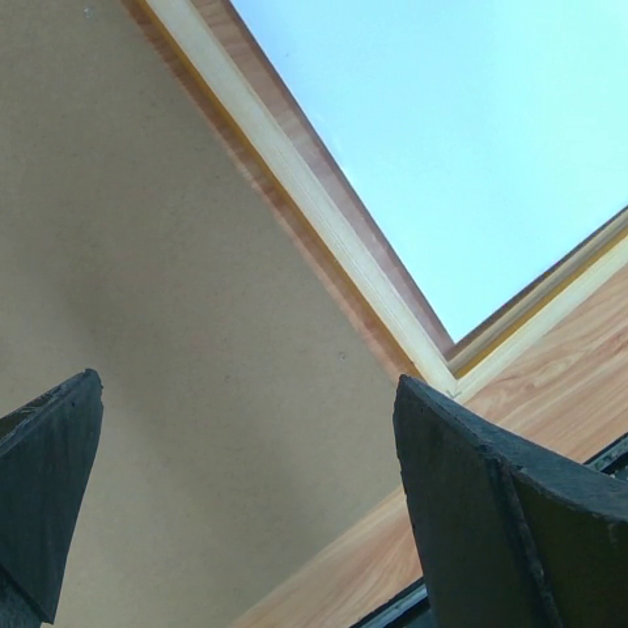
Question: Looking at the gripper, is the pane off to its left or its right?
Answer: right

Question: How far in the gripper's pointing direction does the pane lie beyond the fingertips in cm? Roughly is fine.
Answer: 21 cm

